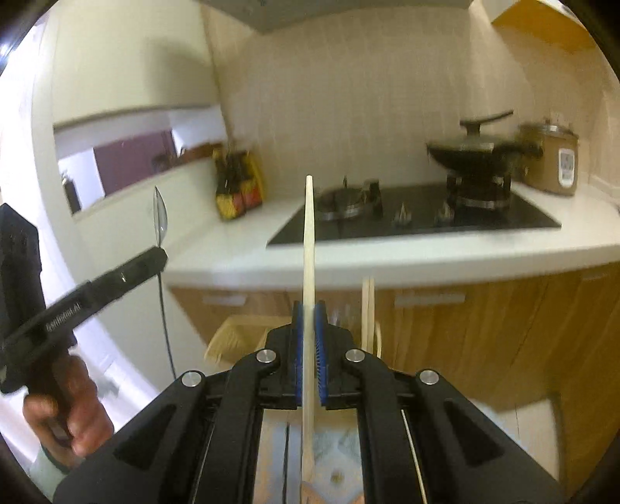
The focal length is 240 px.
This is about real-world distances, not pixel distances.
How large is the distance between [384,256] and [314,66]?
31.53 inches

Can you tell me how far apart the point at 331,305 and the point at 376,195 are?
14.14 inches

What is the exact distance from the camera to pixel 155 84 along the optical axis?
1.737ft

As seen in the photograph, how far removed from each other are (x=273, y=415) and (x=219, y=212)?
0.788 meters

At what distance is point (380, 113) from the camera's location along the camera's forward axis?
0.758 m

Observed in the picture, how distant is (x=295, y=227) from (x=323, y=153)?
438 millimetres

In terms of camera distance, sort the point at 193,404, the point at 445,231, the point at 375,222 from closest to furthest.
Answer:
the point at 193,404
the point at 445,231
the point at 375,222

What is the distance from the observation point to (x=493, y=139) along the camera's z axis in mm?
408

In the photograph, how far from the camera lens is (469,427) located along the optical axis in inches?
1.70

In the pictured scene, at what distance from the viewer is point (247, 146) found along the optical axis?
96.2cm

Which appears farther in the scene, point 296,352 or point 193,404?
point 296,352

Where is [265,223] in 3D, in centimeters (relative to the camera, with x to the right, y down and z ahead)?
(-13.7, -9.3, 73.8)

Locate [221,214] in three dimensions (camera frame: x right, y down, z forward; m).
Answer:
(-0.350, -0.153, 0.905)

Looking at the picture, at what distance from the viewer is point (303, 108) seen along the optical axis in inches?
32.39

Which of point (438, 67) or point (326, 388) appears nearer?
point (326, 388)

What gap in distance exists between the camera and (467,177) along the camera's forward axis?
54.0 centimetres

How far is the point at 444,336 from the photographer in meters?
0.453
